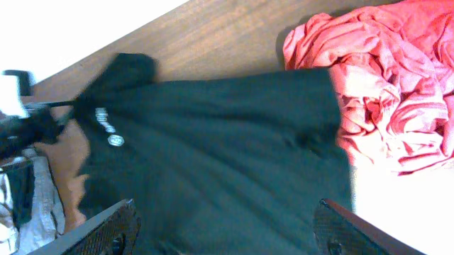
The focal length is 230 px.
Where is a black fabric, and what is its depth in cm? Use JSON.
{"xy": [228, 163], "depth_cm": 41.2}
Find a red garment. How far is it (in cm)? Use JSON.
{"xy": [385, 44], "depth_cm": 38.4}
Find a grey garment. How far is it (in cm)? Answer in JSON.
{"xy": [40, 231], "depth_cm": 49.3}
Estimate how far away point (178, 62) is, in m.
0.523
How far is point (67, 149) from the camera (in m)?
0.565
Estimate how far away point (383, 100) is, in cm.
36.1
